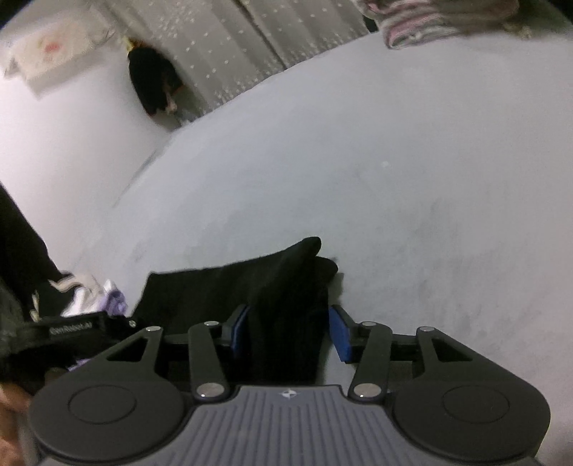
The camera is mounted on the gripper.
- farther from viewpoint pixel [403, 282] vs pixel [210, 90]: pixel [210, 90]
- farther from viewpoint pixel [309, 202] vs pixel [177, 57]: pixel [177, 57]
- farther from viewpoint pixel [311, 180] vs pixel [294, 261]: pixel [311, 180]
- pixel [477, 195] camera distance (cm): 15.8
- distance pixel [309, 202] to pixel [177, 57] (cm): 274.2
